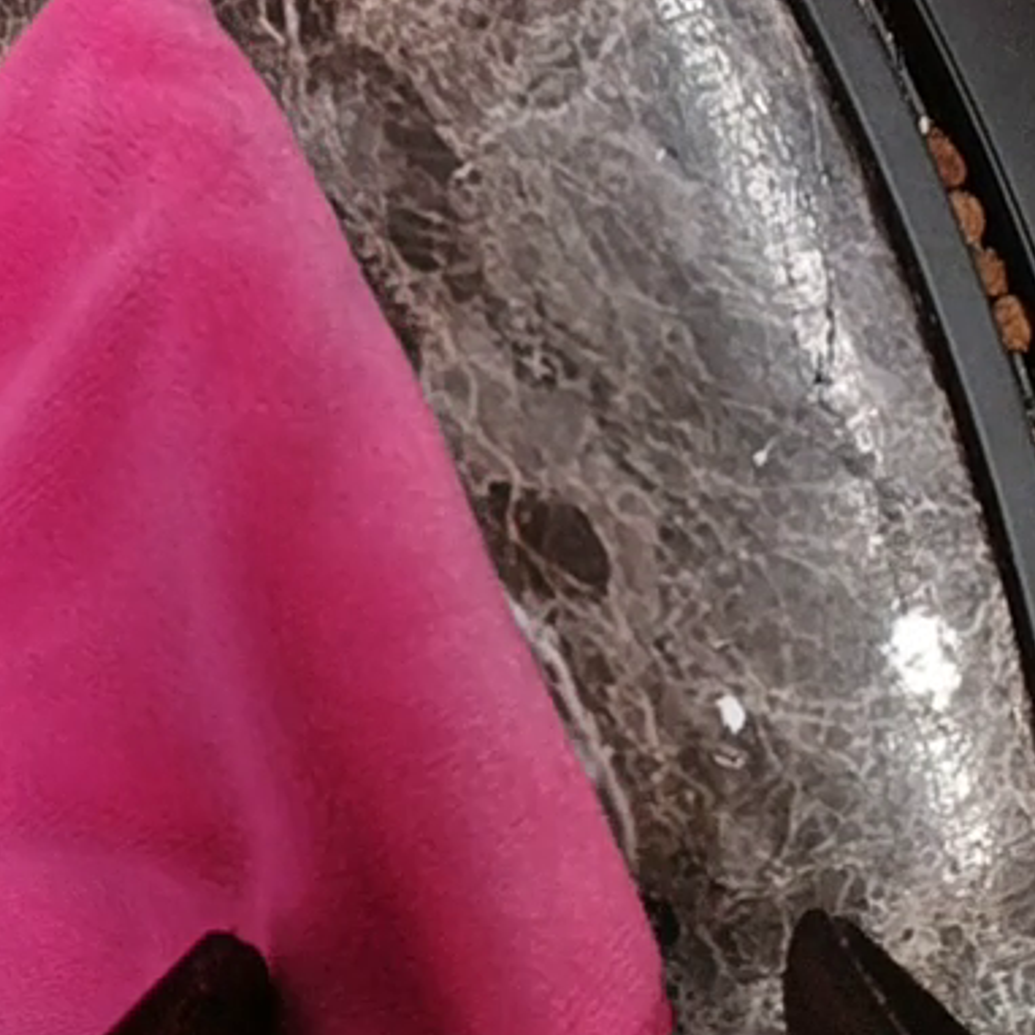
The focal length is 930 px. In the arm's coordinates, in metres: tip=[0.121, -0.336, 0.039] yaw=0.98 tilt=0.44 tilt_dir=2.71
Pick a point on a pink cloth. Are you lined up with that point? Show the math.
Pink cloth: at (93, 643)
Spot straight below the gripper: (530, 975)
Gap right in the image ≈ -0.057 m
Gap up in the image ≈ 0.035 m
Image right, in the arm's axes = (cos(yaw), sin(yaw)) = (cos(0.98), sin(0.98)) = (0.557, 0.830)
Image up, in the arm's axes = (-sin(yaw), cos(yaw)) = (-0.830, 0.557)
Move = gap right × image right + gap up × image up = -0.057 × (0.557, 0.830) + 0.035 × (-0.830, 0.557) = (-0.061, -0.028) m
New position = tip + move = (0.121, -0.336) + (-0.061, -0.028) = (0.060, -0.364) m
Length of the move = √((-0.061)² + (-0.028)²) = 0.067 m
Lined up (within 0.02 m)? 0.067 ≥ 0.02, so no
